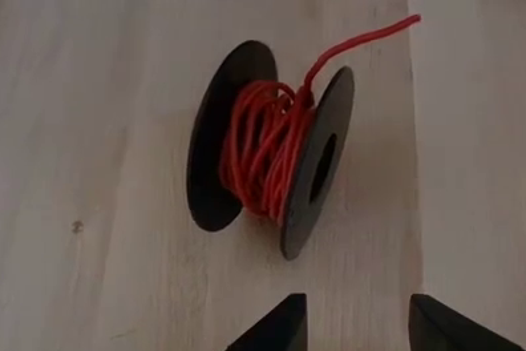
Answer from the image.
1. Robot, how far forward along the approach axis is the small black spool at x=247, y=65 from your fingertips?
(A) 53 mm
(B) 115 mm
(A) 53 mm
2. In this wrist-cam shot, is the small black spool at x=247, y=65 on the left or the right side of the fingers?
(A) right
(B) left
(B) left
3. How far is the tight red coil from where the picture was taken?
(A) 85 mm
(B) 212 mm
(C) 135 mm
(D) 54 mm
(C) 135 mm
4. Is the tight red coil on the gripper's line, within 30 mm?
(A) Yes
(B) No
(B) No
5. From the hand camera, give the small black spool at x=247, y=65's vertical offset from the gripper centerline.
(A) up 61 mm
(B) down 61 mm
(A) up 61 mm
